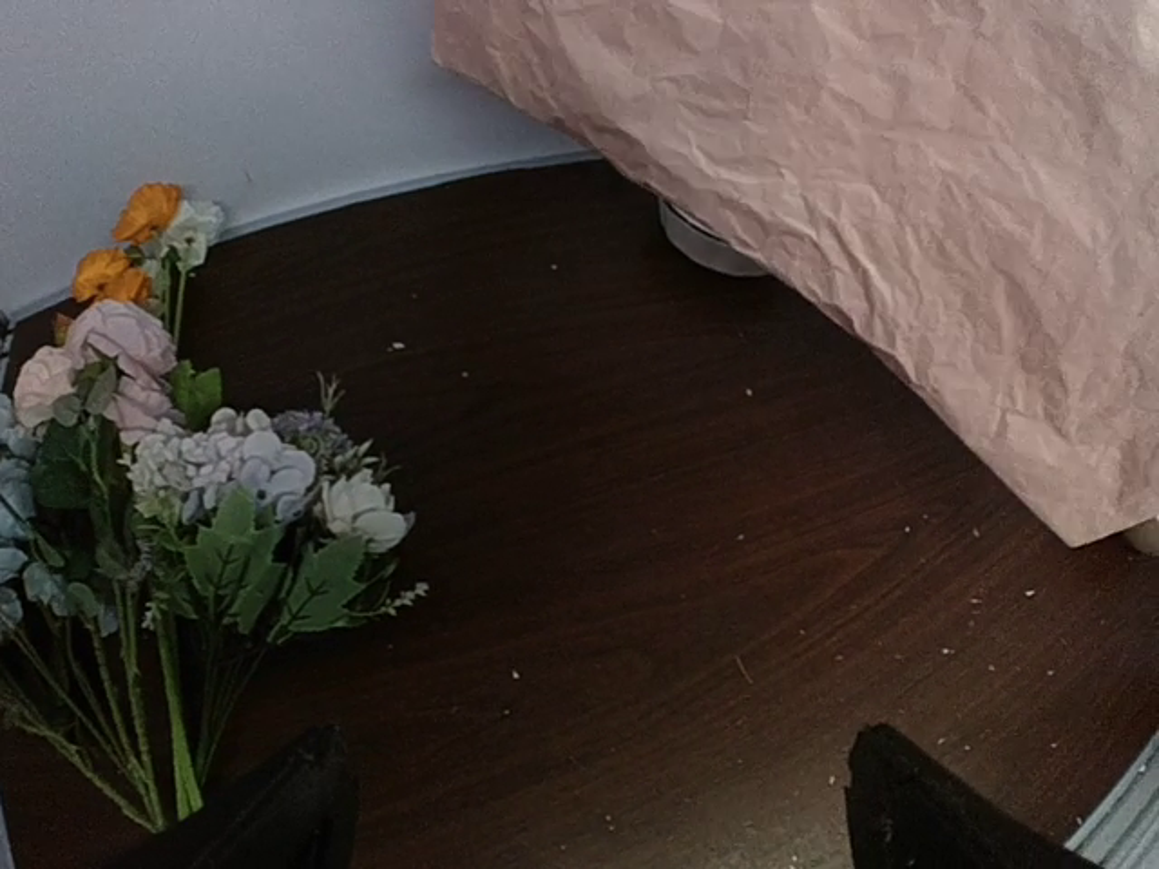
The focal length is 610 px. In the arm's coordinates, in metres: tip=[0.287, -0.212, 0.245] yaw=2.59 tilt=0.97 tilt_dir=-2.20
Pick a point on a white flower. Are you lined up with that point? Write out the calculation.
White flower: at (355, 506)
Going straight down, the gripper lands at: (547, 778)
Offset right in the image ~ -0.098 m
Offset up in the image ~ 0.115 m
Image right, in the arm's axes = (cos(yaw), sin(yaw)) = (cos(2.59), sin(2.59)) = (-0.852, 0.524)
Image up, in the arm's axes = (-sin(yaw), cos(yaw)) = (-0.524, -0.852)
Move = offset right * image right + offset up * image up = -0.098 * (-0.852, 0.524) + 0.115 * (-0.524, -0.852) = (0.023, -0.149) m
New position = tip + move = (0.287, -0.212) + (0.023, -0.149) = (0.310, -0.361) m
Length of the move = sqrt(0.023**2 + (-0.149)**2) = 0.151 m
Lined up (within 0.02 m)? 0.151 >= 0.02, so no
